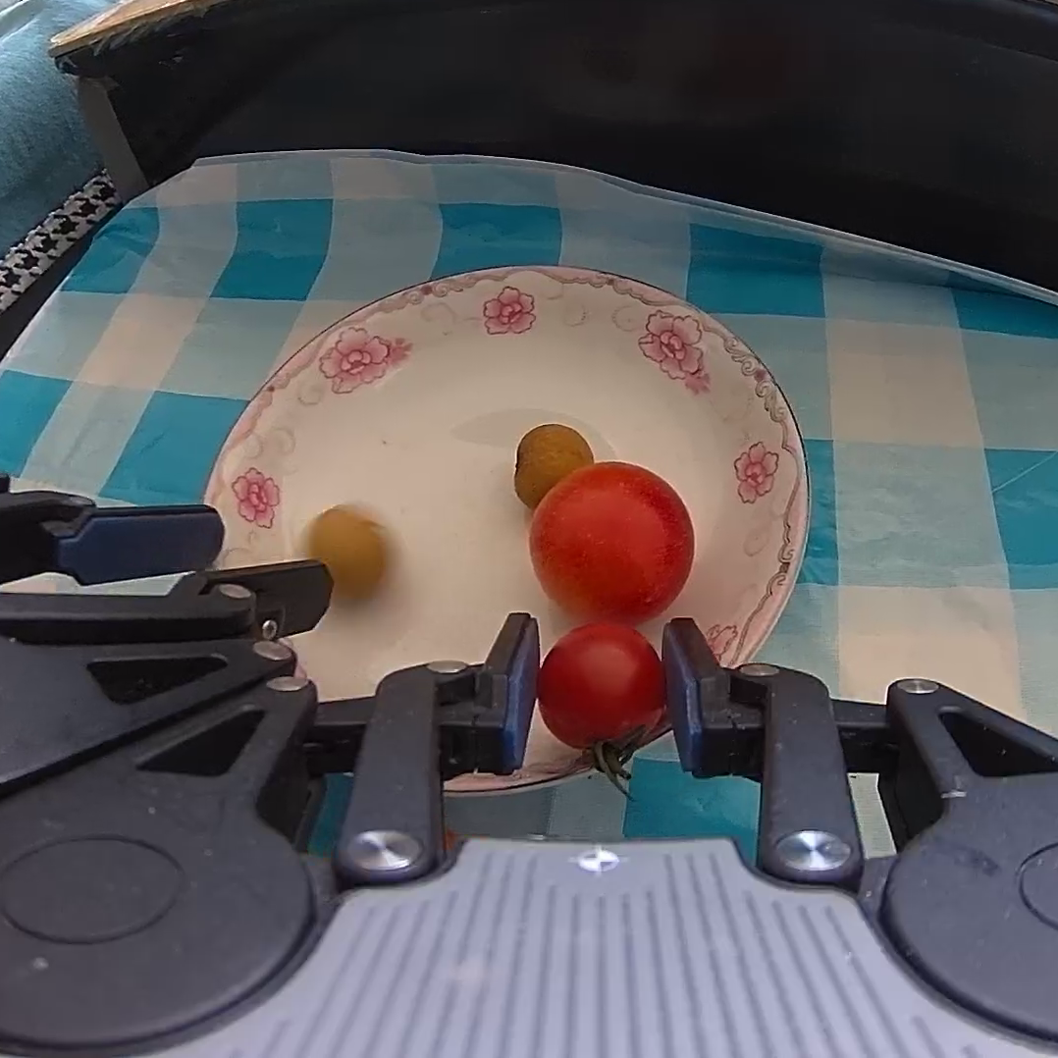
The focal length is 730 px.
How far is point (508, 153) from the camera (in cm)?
29.1
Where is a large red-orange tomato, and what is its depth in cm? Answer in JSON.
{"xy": [610, 543], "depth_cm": 18.4}
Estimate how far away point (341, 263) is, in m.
0.320
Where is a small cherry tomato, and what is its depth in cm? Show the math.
Location: (603, 684)
Opposite edges: (584, 626), (615, 740)
Apparent span = sqrt((615 - 584)^2 + (740 - 626)^2) = 118 px
True span: about 2.3 cm
Depth = focal length * true span / apparent span = 730 * 2.3 / 118 = 14.2 cm
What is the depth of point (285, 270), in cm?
32.1
